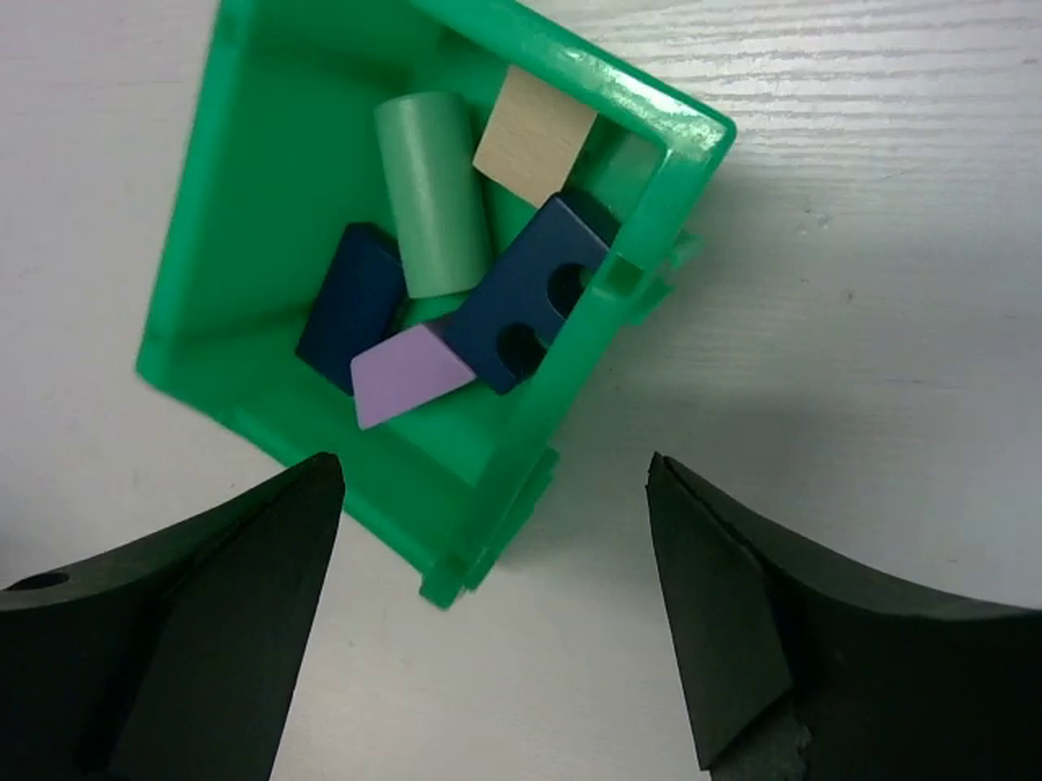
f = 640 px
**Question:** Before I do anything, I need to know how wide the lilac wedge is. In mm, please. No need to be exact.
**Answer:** around 25 millimetres

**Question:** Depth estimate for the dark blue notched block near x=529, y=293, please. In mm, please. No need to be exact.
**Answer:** around 191 millimetres

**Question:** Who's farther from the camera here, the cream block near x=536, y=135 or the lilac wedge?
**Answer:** the lilac wedge

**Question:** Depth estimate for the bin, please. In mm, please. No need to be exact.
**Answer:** around 232 millimetres

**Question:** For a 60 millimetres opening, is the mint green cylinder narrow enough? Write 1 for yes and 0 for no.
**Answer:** 1

